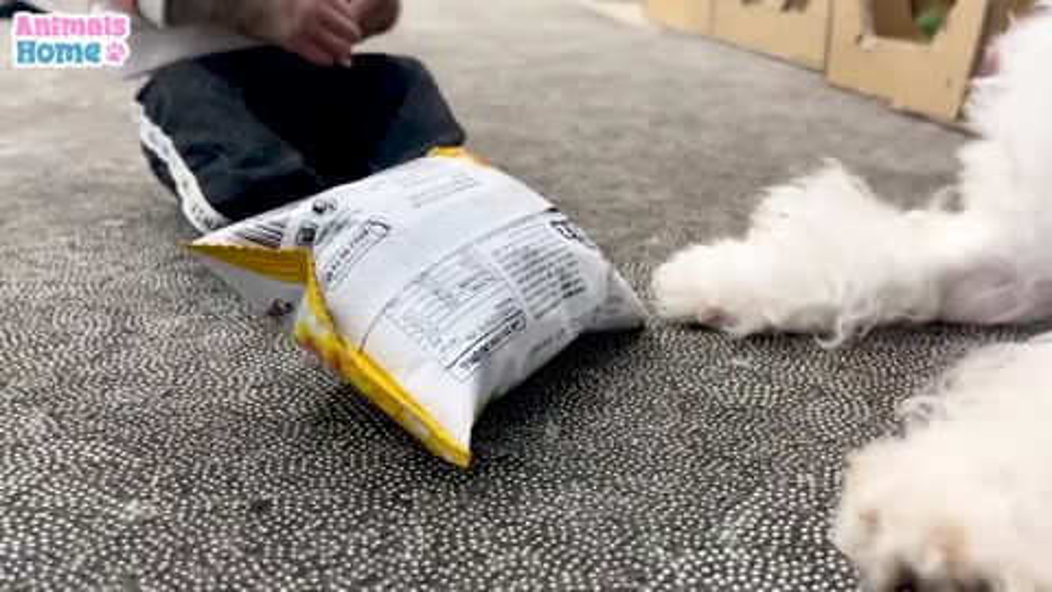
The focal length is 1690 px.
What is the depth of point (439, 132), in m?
0.87
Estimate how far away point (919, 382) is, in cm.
65.9
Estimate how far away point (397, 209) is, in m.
0.64
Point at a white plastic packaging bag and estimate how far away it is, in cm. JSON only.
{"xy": [428, 286], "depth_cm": 61.9}
